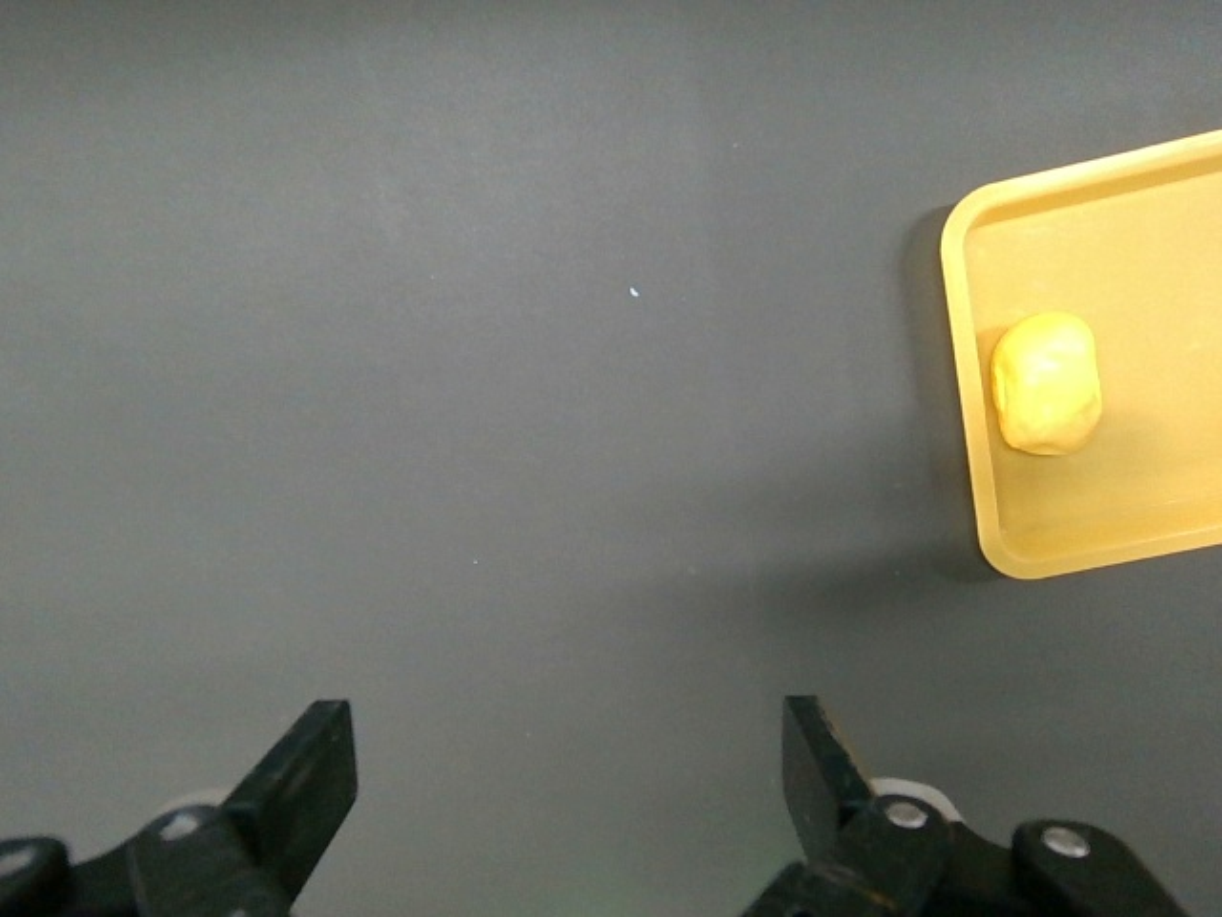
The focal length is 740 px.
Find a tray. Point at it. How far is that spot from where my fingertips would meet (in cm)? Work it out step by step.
Where the fingertips would meet: at (570, 746), depth ~ 16.4 cm
Tray: at (1110, 239), depth ~ 48.3 cm
Forward = object depth - fingertip depth = 48.3 - 16.4 = 31.9 cm
Right of the fingertips ~ 33.6 cm
Down from the fingertips ~ -21.2 cm
Distance = sqrt(forward**2 + right**2 + down**2) = sqrt(31.9**2 + 33.6**2 + (-21.2)**2) = 51.0 cm
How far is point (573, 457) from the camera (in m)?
0.530
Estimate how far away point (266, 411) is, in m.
0.532
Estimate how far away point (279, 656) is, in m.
0.571
